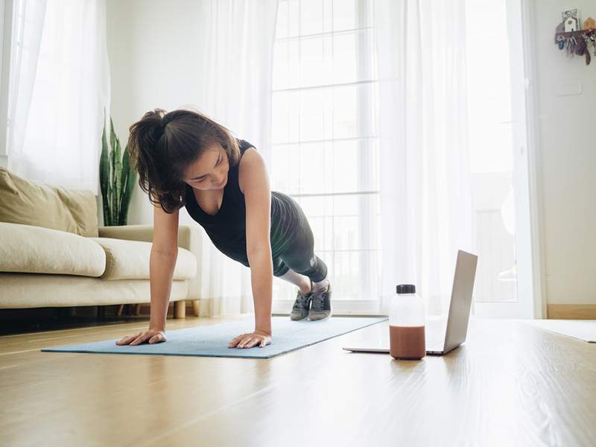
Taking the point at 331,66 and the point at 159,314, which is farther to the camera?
the point at 331,66

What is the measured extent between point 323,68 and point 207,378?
3.48 m

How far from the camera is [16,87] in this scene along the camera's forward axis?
3.42 metres

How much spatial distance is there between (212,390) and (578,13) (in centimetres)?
373

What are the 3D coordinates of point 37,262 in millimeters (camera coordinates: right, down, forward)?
(-1028, 154, 2135)

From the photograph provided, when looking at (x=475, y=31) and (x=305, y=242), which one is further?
(x=475, y=31)

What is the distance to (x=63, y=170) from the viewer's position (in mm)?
3725

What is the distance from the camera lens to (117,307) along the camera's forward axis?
12.8 ft

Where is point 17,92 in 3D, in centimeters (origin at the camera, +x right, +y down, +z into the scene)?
(-177, -83, 342)

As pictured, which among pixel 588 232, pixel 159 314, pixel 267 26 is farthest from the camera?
pixel 267 26

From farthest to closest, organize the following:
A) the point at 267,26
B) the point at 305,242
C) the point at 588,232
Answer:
1. the point at 267,26
2. the point at 588,232
3. the point at 305,242

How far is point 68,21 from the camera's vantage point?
3891 millimetres

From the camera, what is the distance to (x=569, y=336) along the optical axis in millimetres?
1904

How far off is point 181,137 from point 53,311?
2630 mm

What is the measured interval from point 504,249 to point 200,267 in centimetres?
224

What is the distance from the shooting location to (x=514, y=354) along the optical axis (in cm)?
133

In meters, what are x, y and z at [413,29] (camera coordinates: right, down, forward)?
(0.80, -1.34, 3.73)

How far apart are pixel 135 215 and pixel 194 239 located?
95 cm

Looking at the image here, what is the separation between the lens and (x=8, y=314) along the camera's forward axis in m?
3.31

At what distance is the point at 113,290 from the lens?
8.88 feet

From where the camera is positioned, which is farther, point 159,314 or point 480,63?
point 480,63

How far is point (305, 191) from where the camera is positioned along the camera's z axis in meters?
4.07

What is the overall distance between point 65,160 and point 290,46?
6.17 feet
